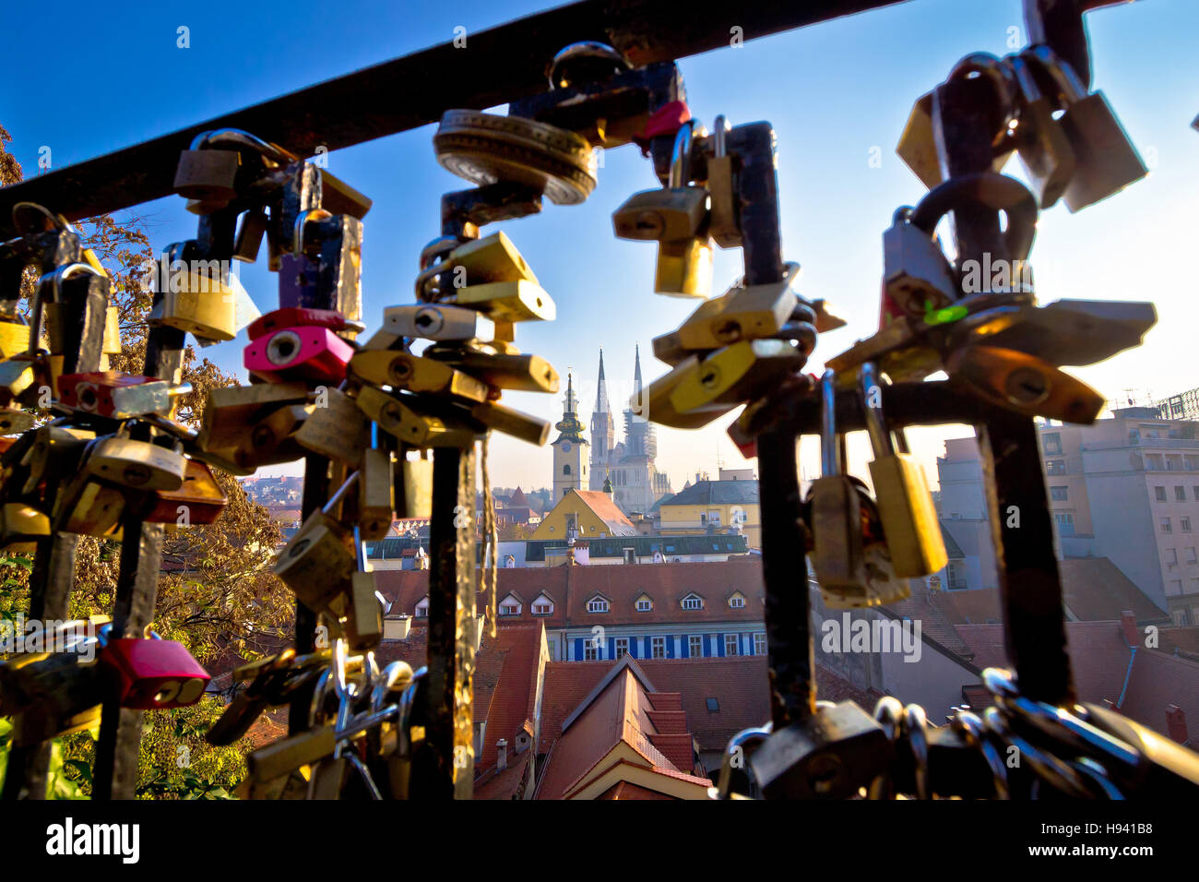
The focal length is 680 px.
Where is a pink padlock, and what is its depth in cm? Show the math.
Position in the image: (155, 673)
Endpoints: (97, 655), (203, 689)
Size in pixels = sqrt((203 - 97)**2 + (689 - 655)**2) = 111 px
Real size ~ 4.0 cm
Depth = focal length * real size / size in pixels = 680 * 4.0 / 111 = 24.5 cm
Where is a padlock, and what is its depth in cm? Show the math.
Position in the image: (835, 511)
Endpoints: (825, 372), (842, 595)
Size in pixels = sqrt((842 - 825)**2 + (595 - 372)**2) = 224 px
Real size ~ 7.5 cm
Depth = focal length * real size / size in pixels = 680 * 7.5 / 224 = 22.8 cm
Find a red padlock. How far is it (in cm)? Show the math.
Position in the image: (114, 394)
Endpoints: (59, 389), (169, 399)
Size in pixels = sqrt((169 - 59)**2 + (399 - 389)**2) = 110 px
Real size ~ 4.1 cm
Depth = focal length * real size / size in pixels = 680 * 4.1 / 110 = 25.3 cm
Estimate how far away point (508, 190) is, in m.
0.246
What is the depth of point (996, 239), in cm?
23.2
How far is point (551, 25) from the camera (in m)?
0.250
